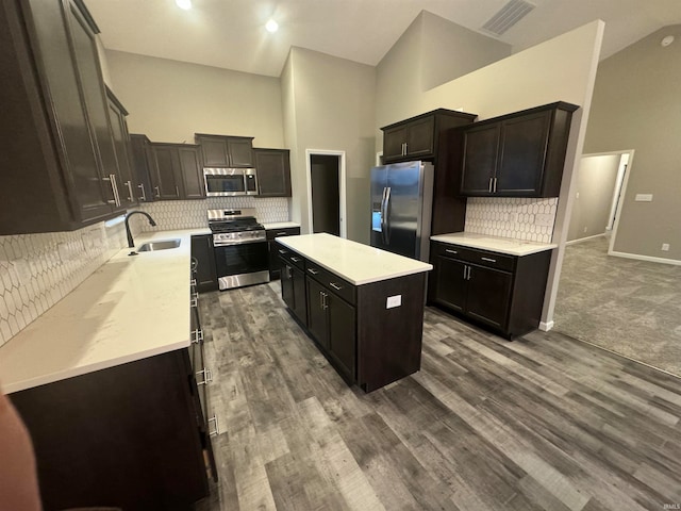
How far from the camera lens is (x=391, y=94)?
4.64 meters

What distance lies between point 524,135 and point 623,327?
7.69 ft

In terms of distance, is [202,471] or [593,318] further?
[593,318]

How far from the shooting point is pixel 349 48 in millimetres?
4414

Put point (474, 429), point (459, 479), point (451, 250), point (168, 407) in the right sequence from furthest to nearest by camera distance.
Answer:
point (451, 250), point (474, 429), point (459, 479), point (168, 407)

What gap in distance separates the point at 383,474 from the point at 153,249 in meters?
3.43

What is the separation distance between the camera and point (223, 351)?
2625 millimetres

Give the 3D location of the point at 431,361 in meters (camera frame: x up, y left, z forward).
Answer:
(-0.95, -0.82, 2.41)

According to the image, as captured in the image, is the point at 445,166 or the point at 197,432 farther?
the point at 445,166

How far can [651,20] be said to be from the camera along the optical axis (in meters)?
4.33

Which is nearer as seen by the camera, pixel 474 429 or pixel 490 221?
pixel 474 429

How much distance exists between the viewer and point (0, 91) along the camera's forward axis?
0.81 metres

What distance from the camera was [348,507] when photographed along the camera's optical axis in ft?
4.32

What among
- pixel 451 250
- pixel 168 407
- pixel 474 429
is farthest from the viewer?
pixel 451 250

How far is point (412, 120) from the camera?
333 cm

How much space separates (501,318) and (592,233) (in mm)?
7058

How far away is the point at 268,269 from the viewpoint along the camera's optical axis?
4.48m

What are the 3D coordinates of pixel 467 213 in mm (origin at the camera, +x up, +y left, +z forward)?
(555, -1680, 3529)

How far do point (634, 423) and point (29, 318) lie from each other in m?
3.51

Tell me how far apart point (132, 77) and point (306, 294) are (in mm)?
4185

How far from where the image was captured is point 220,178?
421 cm

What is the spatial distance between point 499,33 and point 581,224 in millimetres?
5142

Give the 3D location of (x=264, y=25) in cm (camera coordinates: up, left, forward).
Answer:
(314, 104, 364)
